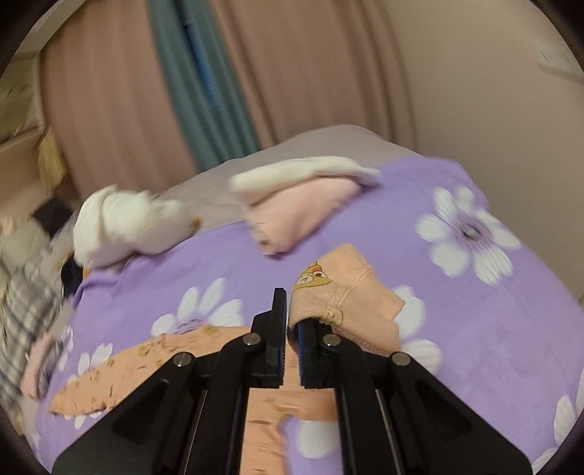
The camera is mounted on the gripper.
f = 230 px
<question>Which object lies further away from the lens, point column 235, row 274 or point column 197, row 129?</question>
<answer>point column 197, row 129</answer>
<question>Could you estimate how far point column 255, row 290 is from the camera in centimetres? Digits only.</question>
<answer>38.6</answer>
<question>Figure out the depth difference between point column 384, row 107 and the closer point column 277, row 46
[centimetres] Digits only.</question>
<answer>19.6</answer>
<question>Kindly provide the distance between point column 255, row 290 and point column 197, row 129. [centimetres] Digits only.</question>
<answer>100.7</answer>
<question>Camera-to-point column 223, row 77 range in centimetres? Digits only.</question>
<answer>87.5</answer>
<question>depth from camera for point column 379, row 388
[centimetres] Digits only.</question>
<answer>6.3</answer>
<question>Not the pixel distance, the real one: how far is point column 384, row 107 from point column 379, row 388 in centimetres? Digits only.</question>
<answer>131.5</answer>
